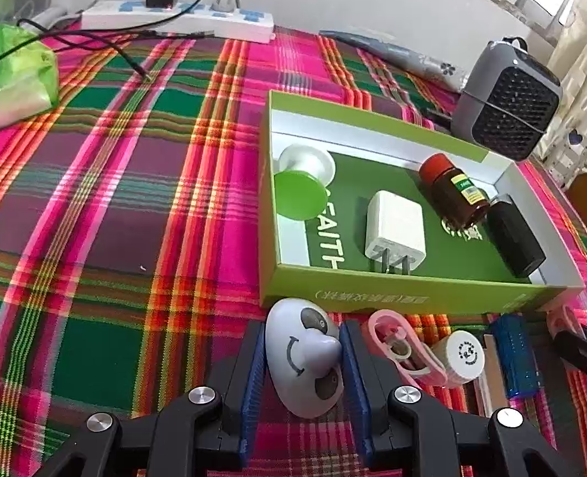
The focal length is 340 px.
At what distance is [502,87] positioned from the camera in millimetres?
269

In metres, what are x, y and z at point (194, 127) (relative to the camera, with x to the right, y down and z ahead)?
(-0.070, -0.079, 0.225)

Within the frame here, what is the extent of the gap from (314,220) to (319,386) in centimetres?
10.5

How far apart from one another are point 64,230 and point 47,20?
0.47m

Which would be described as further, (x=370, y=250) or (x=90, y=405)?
(x=370, y=250)

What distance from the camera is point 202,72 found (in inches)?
10.97

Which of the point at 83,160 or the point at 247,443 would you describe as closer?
the point at 247,443

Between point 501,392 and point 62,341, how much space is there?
21.5 cm

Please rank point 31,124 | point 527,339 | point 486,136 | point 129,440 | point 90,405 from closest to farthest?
point 129,440
point 90,405
point 527,339
point 31,124
point 486,136

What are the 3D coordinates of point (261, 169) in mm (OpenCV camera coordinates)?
(-18, -39, 190)

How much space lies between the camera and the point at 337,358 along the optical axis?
10.9cm

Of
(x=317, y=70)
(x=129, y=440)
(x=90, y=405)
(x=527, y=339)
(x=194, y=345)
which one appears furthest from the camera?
(x=317, y=70)

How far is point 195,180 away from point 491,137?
300 mm

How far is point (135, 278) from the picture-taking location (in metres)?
0.14

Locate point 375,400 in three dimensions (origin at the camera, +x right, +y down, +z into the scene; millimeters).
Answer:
(20, 39, 74)

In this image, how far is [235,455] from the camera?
6.3 cm

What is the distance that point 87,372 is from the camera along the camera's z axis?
0.11 metres

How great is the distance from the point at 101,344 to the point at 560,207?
488 mm

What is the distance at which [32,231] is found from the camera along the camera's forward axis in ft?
0.46

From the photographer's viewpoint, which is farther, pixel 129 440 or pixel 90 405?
pixel 90 405

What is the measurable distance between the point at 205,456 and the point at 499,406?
0.15 meters

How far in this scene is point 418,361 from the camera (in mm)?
142

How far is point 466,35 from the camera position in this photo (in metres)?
0.58
